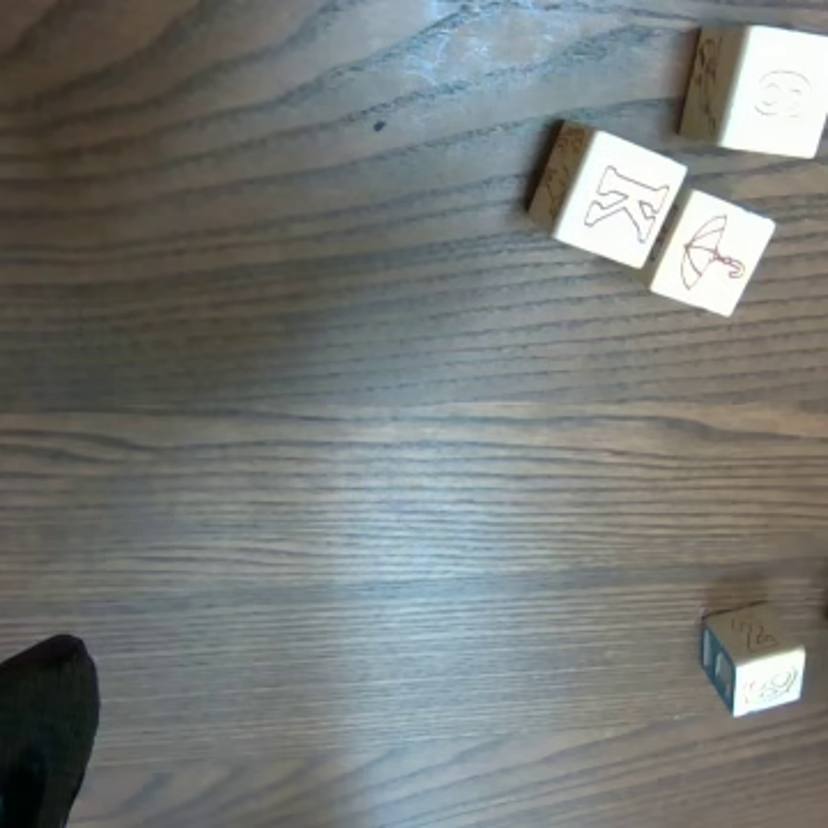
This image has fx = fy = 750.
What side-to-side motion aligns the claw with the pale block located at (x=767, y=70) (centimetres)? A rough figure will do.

Estimate: 8 cm right.

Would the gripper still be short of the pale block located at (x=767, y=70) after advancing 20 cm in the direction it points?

no

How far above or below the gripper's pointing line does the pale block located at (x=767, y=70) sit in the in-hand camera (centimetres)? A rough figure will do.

Move 7 cm up.

